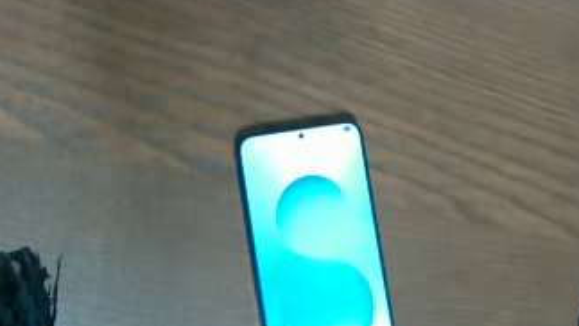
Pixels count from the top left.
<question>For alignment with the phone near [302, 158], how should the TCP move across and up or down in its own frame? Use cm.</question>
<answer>left by 0.8; down by 9.9</answer>
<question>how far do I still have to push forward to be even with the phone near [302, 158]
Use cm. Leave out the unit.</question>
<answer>20.9</answer>
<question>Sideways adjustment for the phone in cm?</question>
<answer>left by 0.8</answer>
